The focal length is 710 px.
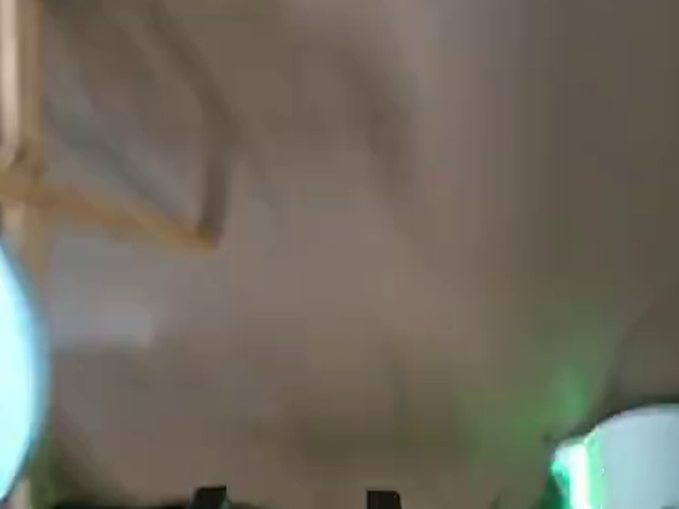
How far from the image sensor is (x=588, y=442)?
0.594m

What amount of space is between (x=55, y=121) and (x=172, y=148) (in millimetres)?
86

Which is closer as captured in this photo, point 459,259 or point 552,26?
point 552,26

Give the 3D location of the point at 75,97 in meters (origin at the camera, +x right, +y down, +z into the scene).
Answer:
(-0.180, -0.107, 0.482)

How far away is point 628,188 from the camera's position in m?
0.443

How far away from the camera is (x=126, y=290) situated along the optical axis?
61.0 cm

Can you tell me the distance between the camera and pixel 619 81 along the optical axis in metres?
0.398

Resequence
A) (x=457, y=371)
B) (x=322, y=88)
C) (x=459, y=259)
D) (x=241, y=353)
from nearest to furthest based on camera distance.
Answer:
(x=322, y=88) < (x=459, y=259) < (x=457, y=371) < (x=241, y=353)

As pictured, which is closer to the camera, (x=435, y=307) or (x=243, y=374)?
(x=435, y=307)

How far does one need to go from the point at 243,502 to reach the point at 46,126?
0.518 m

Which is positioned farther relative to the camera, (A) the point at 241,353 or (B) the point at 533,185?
(A) the point at 241,353

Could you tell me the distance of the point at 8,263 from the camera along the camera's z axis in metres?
0.360

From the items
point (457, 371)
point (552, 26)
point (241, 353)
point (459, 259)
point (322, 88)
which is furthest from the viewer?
point (241, 353)

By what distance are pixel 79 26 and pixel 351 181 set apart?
0.652ft

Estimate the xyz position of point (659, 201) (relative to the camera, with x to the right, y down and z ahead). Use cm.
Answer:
(20.1, -3.3, 44.4)

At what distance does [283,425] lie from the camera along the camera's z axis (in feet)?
2.307

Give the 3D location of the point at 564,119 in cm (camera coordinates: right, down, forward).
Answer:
(13.3, -8.0, 42.0)

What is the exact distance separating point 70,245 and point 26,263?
225 millimetres

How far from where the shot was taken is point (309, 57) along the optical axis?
0.428m

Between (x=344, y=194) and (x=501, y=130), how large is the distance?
11.7cm

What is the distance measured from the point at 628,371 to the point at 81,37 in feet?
1.526

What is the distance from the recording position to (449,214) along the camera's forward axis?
0.486 m

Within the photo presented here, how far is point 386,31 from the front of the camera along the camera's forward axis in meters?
0.407
